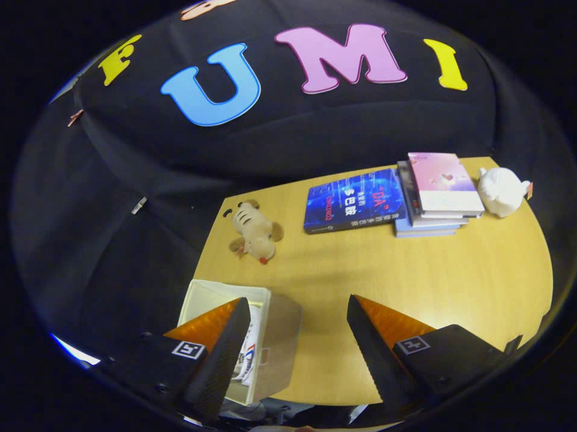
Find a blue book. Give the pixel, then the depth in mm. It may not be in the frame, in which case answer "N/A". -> (354, 201), 497 mm
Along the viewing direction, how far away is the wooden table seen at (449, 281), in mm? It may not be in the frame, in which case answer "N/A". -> 292 mm
